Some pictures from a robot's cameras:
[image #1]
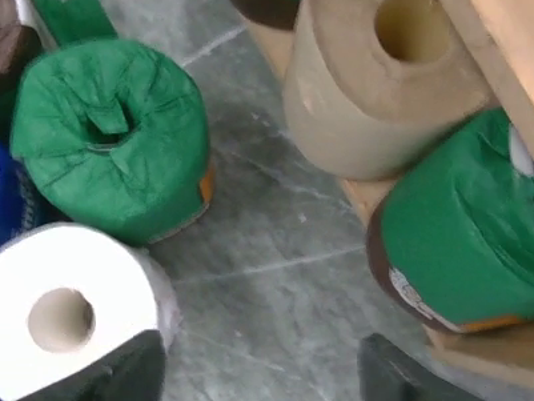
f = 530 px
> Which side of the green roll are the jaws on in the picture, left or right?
right
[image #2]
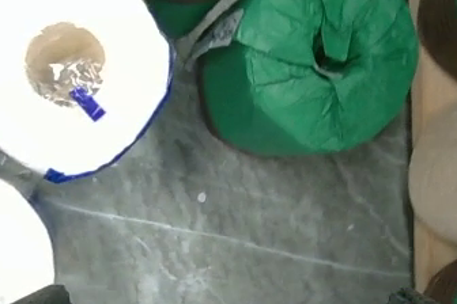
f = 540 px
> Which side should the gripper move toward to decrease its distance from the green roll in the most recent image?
right
